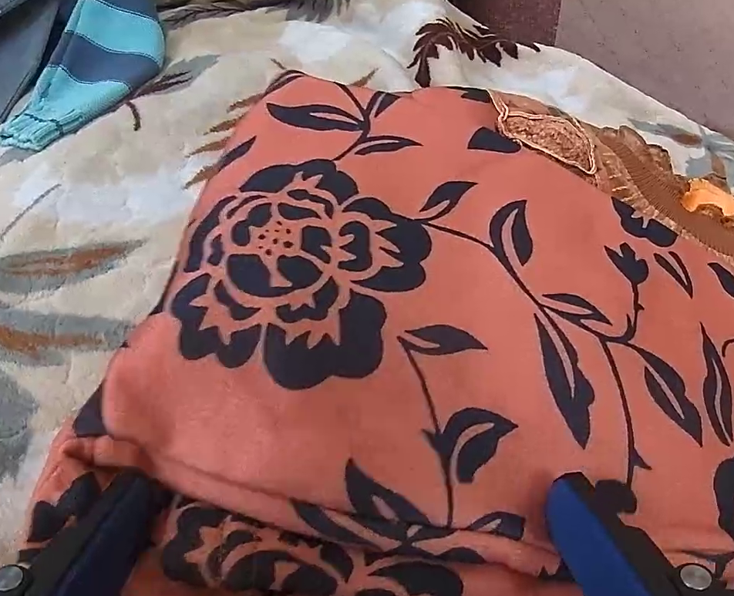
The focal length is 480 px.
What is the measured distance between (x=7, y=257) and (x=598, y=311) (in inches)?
8.89

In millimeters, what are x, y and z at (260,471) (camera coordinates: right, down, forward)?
(-23, 38, 97)

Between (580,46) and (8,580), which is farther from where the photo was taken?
(580,46)

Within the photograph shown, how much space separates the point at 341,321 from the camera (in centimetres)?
11.9

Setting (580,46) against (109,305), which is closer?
(109,305)

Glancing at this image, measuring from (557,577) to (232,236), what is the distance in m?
0.12

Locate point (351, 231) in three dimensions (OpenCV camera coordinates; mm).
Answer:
(-5, -19, 137)

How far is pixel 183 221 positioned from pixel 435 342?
0.12 meters

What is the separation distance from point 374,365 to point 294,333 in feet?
0.07

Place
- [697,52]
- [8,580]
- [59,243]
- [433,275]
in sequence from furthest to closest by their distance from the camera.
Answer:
[697,52]
[59,243]
[433,275]
[8,580]

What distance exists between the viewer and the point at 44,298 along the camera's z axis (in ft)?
0.49

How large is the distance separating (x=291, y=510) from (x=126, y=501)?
0.121 feet

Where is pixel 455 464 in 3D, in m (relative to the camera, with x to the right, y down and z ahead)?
(0.020, 0.037, 0.102)

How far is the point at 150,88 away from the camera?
0.26 m

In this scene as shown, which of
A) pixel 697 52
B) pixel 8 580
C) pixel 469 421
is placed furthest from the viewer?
pixel 697 52

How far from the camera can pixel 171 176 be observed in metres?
0.20

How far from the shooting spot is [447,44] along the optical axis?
276mm

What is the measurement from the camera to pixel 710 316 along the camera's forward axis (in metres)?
0.15

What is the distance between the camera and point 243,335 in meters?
0.11

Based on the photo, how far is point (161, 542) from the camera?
9.1cm

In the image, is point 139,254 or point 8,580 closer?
point 8,580

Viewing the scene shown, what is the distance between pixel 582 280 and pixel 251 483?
116 mm

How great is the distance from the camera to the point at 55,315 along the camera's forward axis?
5.68 inches
